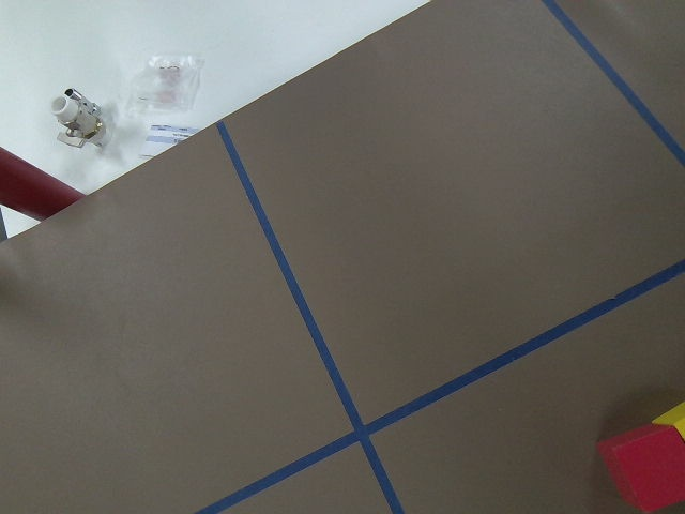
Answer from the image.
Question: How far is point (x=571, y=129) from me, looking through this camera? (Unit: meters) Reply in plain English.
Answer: From the lens, point (x=571, y=129) is about 0.516 m away.

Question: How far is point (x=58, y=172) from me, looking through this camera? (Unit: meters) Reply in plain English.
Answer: From the lens, point (x=58, y=172) is about 0.759 m away.

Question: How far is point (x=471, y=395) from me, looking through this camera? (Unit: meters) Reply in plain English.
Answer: From the lens, point (x=471, y=395) is about 0.467 m away.

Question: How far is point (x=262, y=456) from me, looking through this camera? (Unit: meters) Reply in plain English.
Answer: From the lens, point (x=262, y=456) is about 0.493 m away.

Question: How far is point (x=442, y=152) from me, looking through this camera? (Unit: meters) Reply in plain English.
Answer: From the lens, point (x=442, y=152) is about 0.540 m away.

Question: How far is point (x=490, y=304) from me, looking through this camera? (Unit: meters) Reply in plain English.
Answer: From the lens, point (x=490, y=304) is about 0.486 m away.

